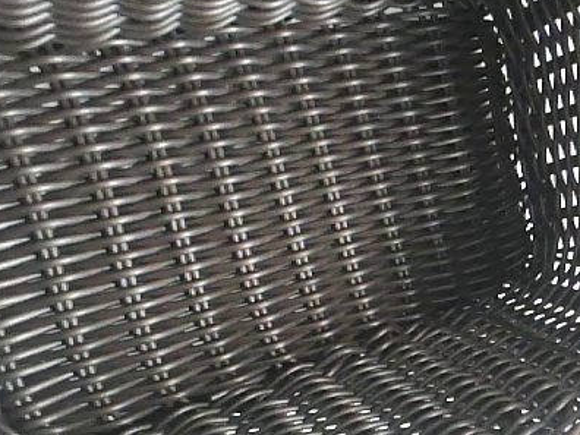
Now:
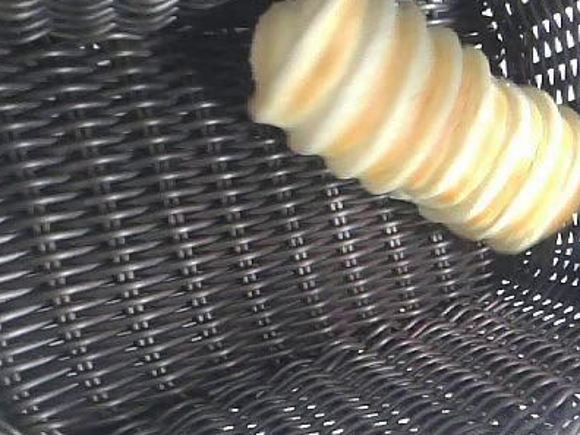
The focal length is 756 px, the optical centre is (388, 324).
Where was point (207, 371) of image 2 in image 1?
[209, 375]
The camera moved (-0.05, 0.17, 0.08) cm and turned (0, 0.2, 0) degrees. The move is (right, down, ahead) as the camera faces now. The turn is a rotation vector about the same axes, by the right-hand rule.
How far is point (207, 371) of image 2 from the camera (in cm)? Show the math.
Same point in image 1: (209, 375)
Lens distortion: small
Without the rotation = (209, 375) rotated by (0, -0.2, 0) degrees = (206, 375)
Parallax in y = 375 - 371 = 4 px, too small to triangulate
Estimated depth ≈ 31.6 cm
